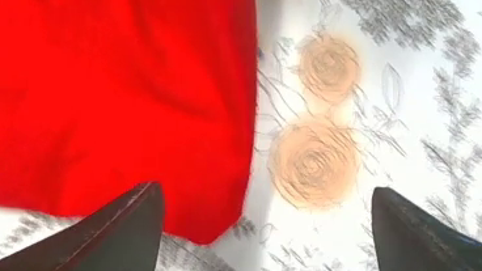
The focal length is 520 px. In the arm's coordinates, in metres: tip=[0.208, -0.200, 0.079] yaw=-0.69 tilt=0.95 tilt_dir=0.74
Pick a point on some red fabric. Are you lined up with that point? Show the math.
Red fabric: pixel (60, 39)
Spot straight below the gripper: (238, 188)
Gap right in the image ≈ -0.068 m
Gap up in the image ≈ 0.056 m
Image right, in the arm's axes = (cos(yaw), sin(yaw)) = (cos(-0.69), sin(-0.69)) = (0.771, -0.637)
Image up, in the arm's axes = (-sin(yaw), cos(yaw)) = (0.637, 0.771)
Move = gap right × image right + gap up × image up = -0.068 × (0.771, -0.637) + 0.056 × (0.637, 0.771) = (-0.017, 0.086) m
Goal = tip + move = (0.208, -0.200) + (-0.017, 0.086) = (0.191, -0.114) m
Distance to move = √((-0.017)² + 0.086²) = 0.088 m
Lined up (within 0.02 m)? 0.088 ≥ 0.02, so no
